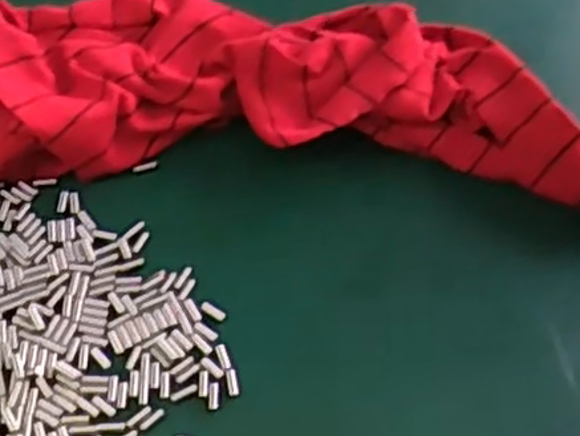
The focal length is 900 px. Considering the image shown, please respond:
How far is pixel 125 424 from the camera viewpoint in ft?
1.373

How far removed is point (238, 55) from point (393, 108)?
9.0 centimetres

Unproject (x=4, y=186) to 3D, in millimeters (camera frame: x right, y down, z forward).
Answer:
(-157, -17, 479)

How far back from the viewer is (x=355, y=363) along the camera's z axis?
17.30 inches

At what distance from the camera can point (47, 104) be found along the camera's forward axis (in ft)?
1.498

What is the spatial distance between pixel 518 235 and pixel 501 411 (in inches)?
3.82

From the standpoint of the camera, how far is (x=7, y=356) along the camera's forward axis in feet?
1.405

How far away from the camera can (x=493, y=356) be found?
447mm

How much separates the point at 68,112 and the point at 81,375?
136mm

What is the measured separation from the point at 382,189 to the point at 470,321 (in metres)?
0.086

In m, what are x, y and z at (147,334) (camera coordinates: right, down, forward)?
(-0.071, 0.058, 0.442)

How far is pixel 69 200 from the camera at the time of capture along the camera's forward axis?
477mm

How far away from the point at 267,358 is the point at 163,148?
0.439 feet

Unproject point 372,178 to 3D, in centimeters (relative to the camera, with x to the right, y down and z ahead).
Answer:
(4.5, -2.2, 50.0)

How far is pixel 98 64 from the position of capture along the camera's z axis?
0.484 m

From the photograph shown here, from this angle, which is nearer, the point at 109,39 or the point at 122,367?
the point at 122,367

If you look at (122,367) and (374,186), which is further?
(374,186)

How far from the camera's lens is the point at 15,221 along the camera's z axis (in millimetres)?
469

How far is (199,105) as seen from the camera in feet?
1.609

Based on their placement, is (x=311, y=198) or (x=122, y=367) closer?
(x=122, y=367)

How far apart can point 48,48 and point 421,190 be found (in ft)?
0.738
